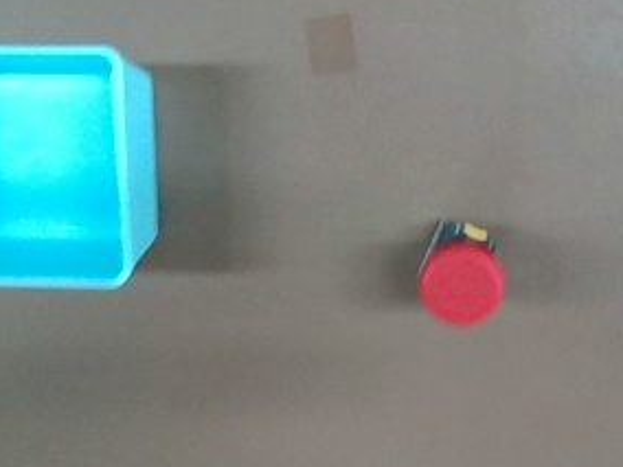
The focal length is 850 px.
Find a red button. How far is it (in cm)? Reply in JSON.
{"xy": [461, 277], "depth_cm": 38.3}
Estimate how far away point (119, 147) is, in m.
0.382
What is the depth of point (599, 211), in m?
0.453
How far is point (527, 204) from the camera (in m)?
0.454
